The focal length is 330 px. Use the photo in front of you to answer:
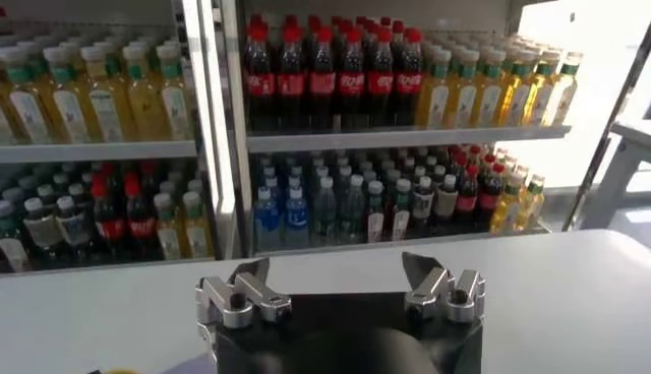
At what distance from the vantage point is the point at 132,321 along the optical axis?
0.25 m

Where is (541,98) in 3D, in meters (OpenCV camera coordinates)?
(0.559, -0.238, 0.868)

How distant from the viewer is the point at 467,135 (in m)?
0.86

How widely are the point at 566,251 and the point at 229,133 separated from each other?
595mm

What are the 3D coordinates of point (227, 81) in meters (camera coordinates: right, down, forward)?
(-0.198, -0.207, 0.646)

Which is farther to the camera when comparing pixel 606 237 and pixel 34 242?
pixel 34 242

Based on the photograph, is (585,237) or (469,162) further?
(469,162)

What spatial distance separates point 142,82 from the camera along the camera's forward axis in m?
0.72

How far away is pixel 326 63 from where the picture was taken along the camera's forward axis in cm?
76.1

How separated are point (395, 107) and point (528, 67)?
34.9cm

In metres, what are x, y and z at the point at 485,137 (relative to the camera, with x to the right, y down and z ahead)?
(0.413, -0.134, 0.874)

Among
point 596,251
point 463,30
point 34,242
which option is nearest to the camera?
point 596,251

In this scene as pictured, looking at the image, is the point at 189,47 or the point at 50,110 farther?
the point at 50,110

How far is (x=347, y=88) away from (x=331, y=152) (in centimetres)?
29.3

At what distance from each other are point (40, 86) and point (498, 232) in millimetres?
1215

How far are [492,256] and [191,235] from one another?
756mm

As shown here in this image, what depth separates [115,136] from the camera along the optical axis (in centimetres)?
75.0

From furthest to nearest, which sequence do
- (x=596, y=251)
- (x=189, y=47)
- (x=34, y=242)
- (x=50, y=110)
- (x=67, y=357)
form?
(x=34, y=242) → (x=50, y=110) → (x=189, y=47) → (x=596, y=251) → (x=67, y=357)

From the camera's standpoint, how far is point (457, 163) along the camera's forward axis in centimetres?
99.7

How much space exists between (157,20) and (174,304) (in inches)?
37.20

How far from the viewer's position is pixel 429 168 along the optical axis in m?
1.01

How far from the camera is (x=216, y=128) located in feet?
2.18

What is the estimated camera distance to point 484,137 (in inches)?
34.40
